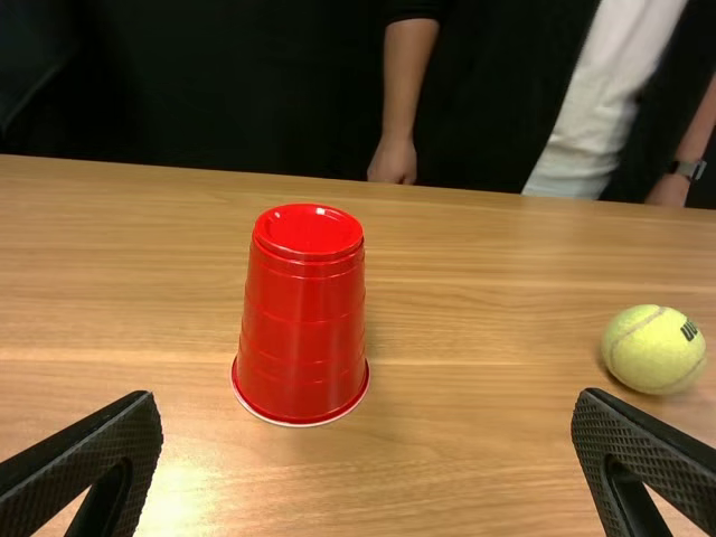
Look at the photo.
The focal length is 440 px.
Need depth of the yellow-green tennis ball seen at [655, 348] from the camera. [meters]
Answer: 0.297
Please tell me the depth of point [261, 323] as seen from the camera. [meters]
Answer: 0.245
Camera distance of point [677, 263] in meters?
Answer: 0.522
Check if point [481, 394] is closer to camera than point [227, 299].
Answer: Yes.
